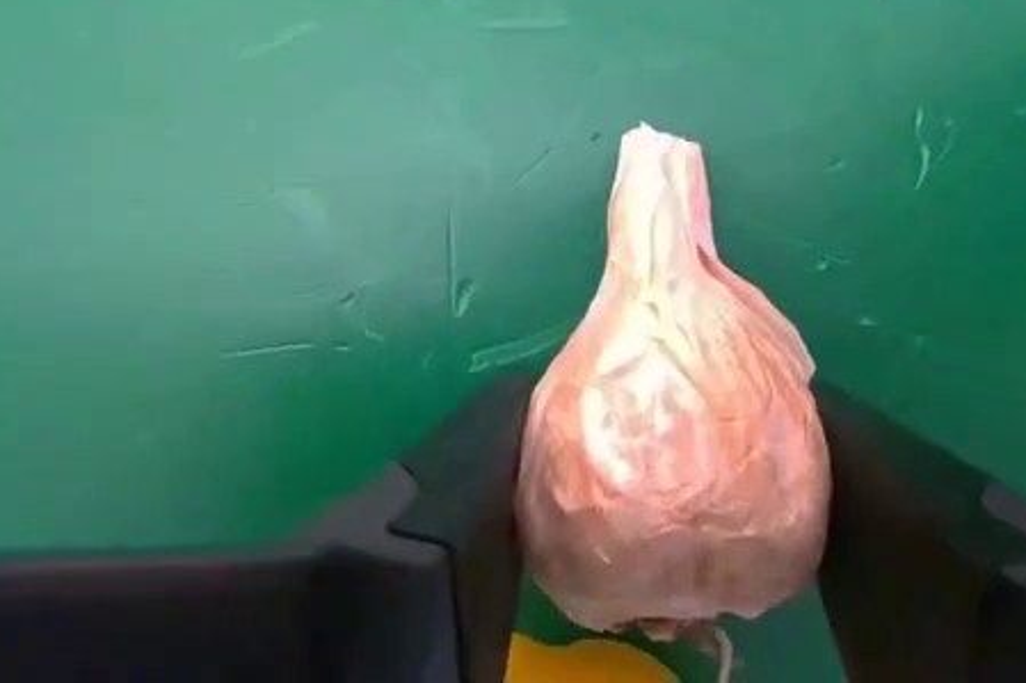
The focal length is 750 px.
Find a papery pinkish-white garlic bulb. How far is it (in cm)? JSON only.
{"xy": [668, 432], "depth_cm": 8.4}
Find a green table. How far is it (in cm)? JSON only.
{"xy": [149, 133], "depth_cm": 11.9}
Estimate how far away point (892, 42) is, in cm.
12.3
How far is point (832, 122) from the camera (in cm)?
12.3
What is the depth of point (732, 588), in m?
0.084
